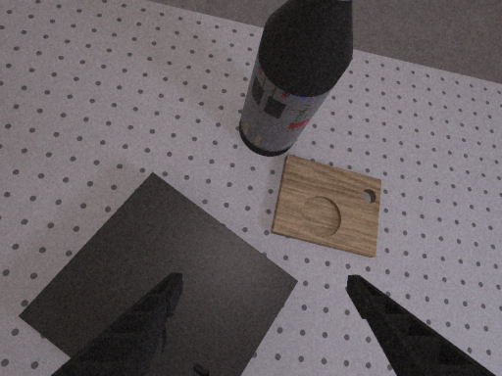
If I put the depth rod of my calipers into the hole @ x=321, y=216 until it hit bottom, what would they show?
About 6 millimetres
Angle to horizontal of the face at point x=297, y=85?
About 90°
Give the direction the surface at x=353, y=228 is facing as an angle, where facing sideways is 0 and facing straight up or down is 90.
About 90°
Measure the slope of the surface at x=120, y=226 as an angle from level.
About 0°
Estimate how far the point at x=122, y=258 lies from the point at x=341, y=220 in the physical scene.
About 213 millimetres
